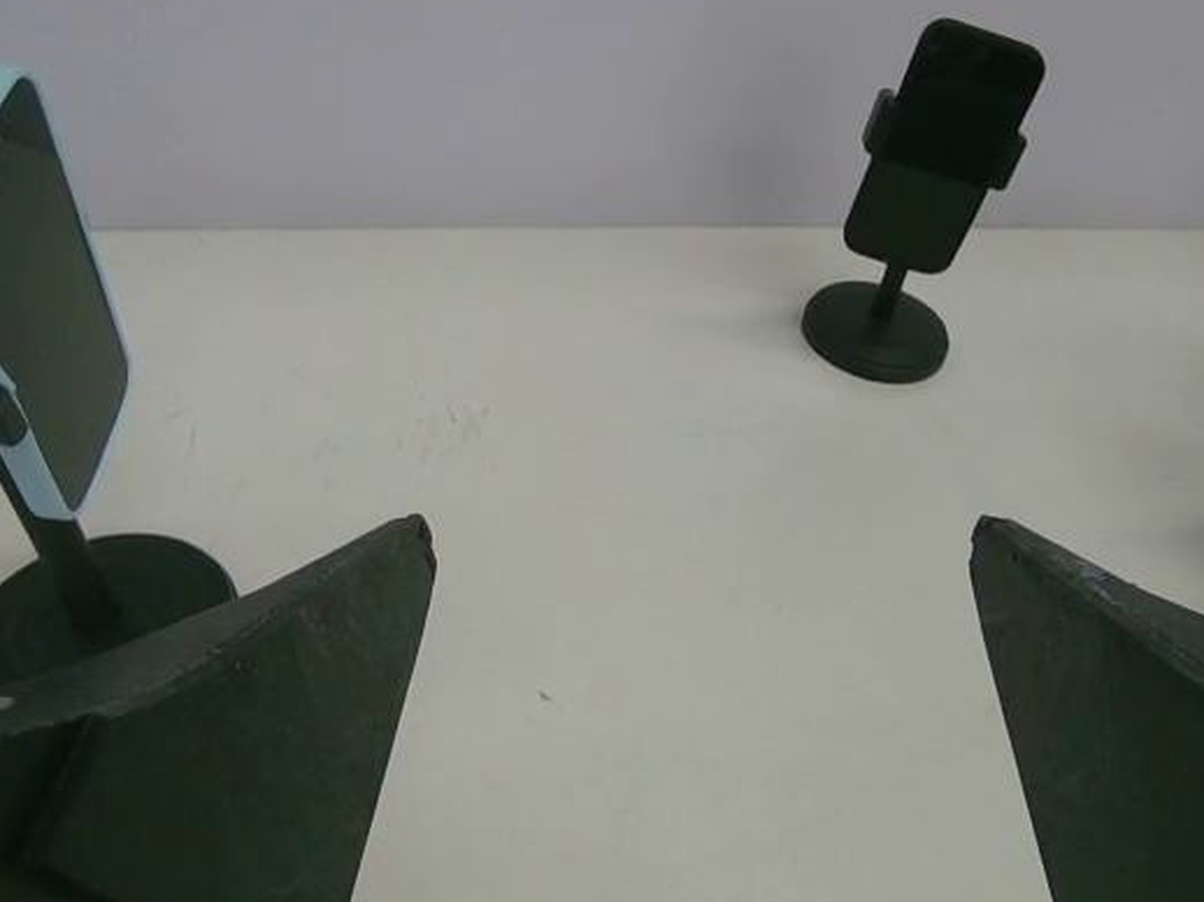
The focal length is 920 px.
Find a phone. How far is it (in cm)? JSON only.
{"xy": [40, 335], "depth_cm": 28.7}
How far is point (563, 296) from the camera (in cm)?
68.3
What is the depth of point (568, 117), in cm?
69.2
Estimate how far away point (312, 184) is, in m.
0.678
